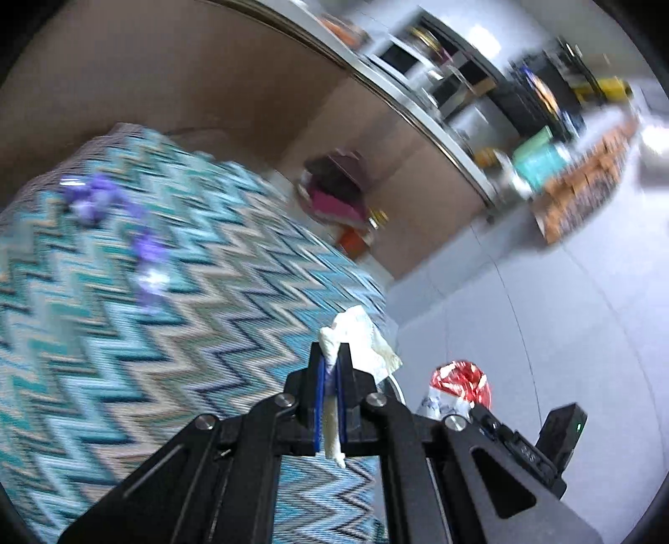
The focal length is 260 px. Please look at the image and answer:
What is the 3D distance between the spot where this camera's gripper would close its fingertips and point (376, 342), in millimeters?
25

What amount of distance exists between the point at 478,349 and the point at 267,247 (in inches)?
30.43

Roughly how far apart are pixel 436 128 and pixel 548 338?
3.022 ft

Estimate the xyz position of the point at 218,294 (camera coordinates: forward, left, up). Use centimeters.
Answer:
(26.6, 12.6, -1.5)

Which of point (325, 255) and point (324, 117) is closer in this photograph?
point (325, 255)

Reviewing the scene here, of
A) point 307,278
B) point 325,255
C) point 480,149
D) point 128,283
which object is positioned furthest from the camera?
point 480,149

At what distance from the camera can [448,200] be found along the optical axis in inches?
42.32

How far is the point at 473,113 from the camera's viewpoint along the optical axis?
1.173m

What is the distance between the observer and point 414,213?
116.8 cm

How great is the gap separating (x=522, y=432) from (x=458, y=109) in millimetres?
1678

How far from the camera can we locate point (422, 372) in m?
0.925

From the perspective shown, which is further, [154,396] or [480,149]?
[480,149]

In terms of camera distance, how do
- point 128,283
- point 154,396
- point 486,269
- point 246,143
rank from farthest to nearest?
1. point 486,269
2. point 246,143
3. point 128,283
4. point 154,396

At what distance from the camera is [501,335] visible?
70.5 cm

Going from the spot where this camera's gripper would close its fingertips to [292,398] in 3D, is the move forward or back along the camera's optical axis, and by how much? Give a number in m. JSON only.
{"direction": "back", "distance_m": 0.053}

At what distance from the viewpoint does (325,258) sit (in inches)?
16.38

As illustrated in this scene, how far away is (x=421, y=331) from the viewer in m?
1.132

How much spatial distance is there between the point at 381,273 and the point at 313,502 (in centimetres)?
129.9

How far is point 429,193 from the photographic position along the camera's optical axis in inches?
42.89

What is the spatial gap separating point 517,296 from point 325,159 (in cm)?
85.1

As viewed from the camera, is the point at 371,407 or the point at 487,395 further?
the point at 487,395

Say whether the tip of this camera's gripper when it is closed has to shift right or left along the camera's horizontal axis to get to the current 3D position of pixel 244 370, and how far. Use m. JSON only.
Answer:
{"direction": "left", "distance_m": 0.087}

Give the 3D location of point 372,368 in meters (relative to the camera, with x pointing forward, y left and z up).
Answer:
(0.126, -0.021, -0.045)

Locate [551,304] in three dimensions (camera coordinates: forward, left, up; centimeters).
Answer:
(57.7, -68.3, -6.9)

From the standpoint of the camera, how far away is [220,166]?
35.7 cm

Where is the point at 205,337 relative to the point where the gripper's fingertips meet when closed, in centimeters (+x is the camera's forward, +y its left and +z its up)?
(10.0, 12.4, -2.1)

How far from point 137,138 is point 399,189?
1.075 metres
